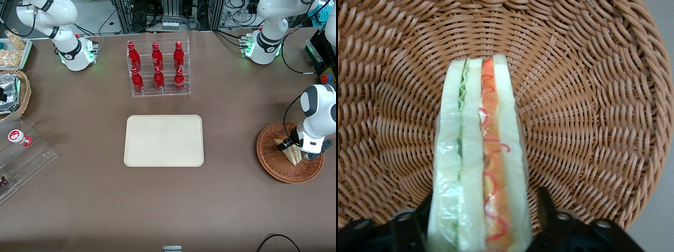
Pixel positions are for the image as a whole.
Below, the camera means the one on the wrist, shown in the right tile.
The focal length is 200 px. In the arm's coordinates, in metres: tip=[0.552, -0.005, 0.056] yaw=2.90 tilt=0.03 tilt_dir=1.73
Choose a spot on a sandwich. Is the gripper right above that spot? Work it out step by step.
Sandwich: pixel (479, 158)
Spot straight below the gripper: (494, 174)
Error right in the image ≈ -0.004 m
Error up in the image ≈ 0.045 m
Image right, in the arm's axes = (cos(yaw), sin(yaw)) = (cos(2.90), sin(2.90)) = (-0.971, 0.239)
Image up, in the arm's axes = (-sin(yaw), cos(yaw)) = (-0.239, -0.971)
Move = error right * image right + error up * image up = -0.004 * (-0.971, 0.239) + 0.045 * (-0.239, -0.971) = (-0.007, -0.045) m
New position = tip + move = (0.552, -0.005) + (-0.007, -0.045) = (0.545, -0.050) m
Length of the move = sqrt((-0.007)^2 + (-0.045)^2) = 0.046 m
Lined up (within 0.02 m)? 0.046 >= 0.02, so no
